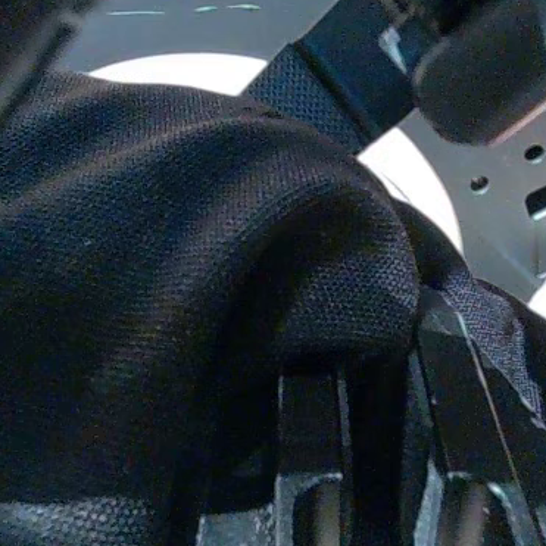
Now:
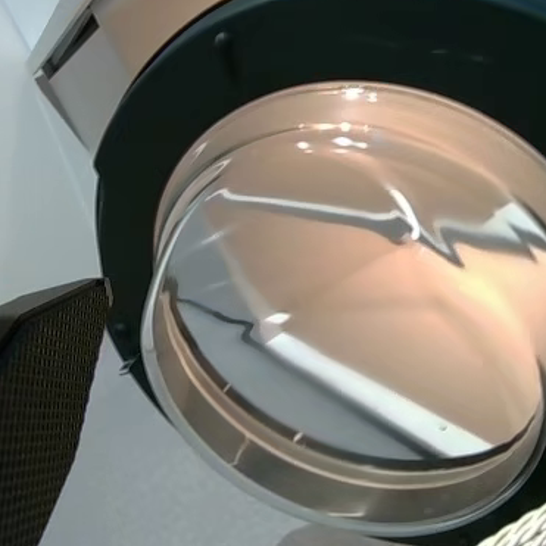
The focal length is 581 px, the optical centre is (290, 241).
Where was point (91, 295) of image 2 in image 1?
on the gripper
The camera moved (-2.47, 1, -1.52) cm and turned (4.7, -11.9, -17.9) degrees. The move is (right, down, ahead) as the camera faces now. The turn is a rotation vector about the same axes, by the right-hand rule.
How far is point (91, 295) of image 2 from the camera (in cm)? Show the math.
Same point in image 1: it moves with the camera, so can't triangulate
Estimated depth ≈ 10.5 cm
